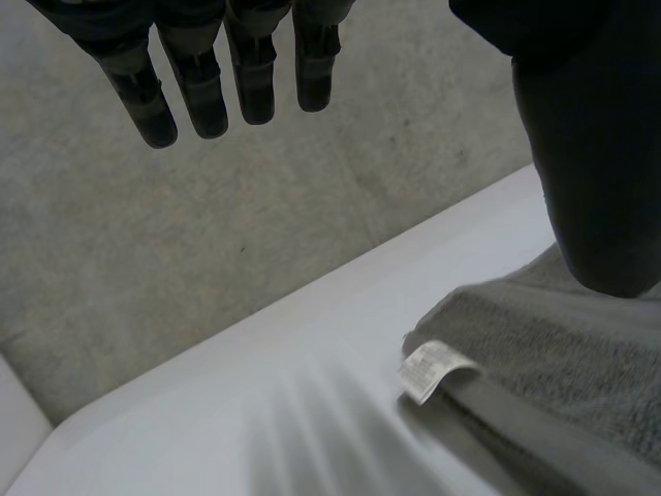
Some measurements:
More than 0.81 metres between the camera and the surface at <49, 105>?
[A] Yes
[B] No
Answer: B
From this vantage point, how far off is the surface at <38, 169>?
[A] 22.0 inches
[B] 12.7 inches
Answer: A
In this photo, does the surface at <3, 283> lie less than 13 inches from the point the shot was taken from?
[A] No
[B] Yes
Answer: A
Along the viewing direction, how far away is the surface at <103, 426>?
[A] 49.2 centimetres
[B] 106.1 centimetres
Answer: A
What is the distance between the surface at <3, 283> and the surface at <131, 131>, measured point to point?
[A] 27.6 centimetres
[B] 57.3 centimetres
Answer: A
